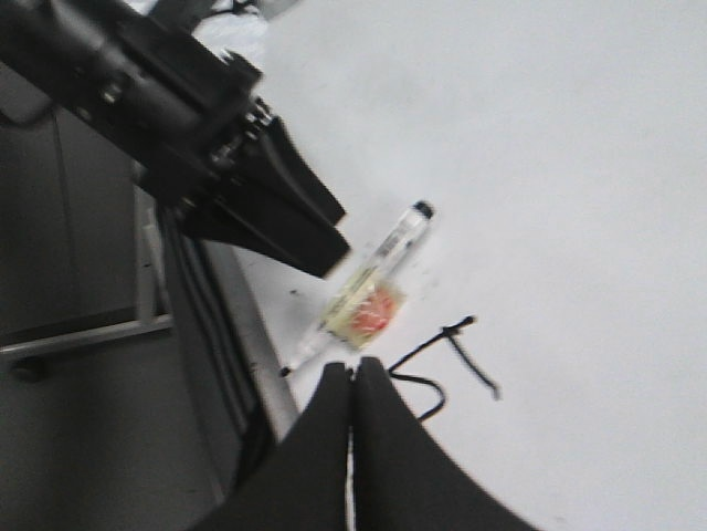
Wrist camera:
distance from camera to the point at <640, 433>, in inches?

9.7 inches

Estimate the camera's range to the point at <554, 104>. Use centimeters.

33.5 centimeters

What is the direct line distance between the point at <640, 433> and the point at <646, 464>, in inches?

0.5 inches

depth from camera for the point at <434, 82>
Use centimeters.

38.9 centimeters

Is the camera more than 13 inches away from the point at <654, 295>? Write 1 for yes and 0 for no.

0

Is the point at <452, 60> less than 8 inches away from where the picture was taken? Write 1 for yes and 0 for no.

0

